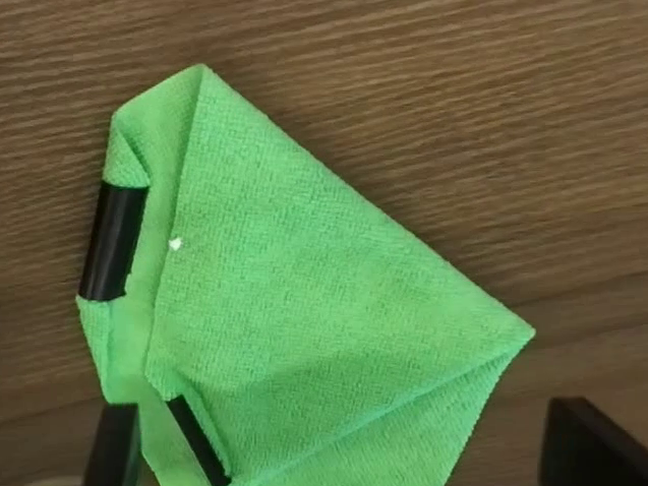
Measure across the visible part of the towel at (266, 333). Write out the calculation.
Real span ≈ 14.6 cm
Opposite edges: (154, 473), (370, 204)
Span in the image = √((370 - 154)² + (473 - 204)²) = 345 px
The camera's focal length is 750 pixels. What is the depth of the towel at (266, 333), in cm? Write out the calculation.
Depth = focal length × real span / span in the image = 750 × 14.6 / 345 = 31.7 cm
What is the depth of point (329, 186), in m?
0.279
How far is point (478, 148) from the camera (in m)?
0.288
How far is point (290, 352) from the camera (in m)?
0.306
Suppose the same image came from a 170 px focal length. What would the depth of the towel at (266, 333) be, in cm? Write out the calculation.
Depth = focal length × real span / span in the image = 170 × 14.6 / 345 = 7.2 cm
